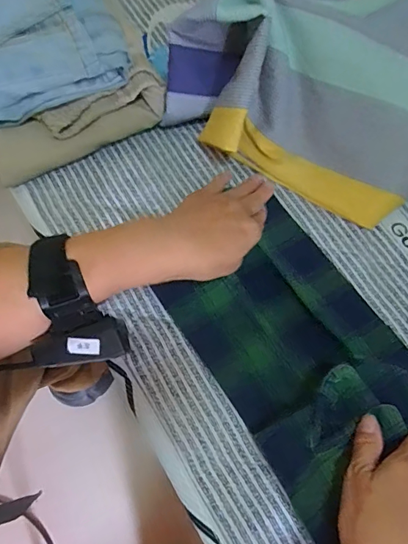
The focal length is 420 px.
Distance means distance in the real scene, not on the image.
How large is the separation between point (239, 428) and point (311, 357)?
88mm

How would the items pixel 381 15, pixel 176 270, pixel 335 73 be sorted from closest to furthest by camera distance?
pixel 176 270 → pixel 335 73 → pixel 381 15

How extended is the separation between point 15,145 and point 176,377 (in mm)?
291

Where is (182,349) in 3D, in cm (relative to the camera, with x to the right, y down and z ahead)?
(-1.9, 7.1, 38.1)

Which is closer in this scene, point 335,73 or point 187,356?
point 187,356

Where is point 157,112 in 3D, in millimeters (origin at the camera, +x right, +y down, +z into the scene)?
(-47, -165, 455)

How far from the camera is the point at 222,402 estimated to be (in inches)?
14.33

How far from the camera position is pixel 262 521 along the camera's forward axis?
1.067 ft

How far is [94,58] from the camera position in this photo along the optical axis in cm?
42.6

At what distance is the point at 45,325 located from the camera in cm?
32.6

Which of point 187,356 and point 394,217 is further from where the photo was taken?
point 394,217

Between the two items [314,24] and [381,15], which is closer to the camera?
[314,24]

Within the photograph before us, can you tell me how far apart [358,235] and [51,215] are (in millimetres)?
309

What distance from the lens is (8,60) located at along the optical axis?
1.387 feet

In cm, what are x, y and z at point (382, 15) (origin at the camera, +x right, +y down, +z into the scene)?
(20.7, -29.5, 50.3)

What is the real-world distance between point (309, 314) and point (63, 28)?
362 mm

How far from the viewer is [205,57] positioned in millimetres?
432

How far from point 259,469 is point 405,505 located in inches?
4.56

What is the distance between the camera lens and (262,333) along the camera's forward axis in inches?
15.02

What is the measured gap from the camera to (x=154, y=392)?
36.7 centimetres

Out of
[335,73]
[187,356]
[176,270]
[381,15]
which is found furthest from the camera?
[381,15]

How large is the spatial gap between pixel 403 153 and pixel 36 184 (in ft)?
1.204

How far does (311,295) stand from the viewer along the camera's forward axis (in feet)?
1.271
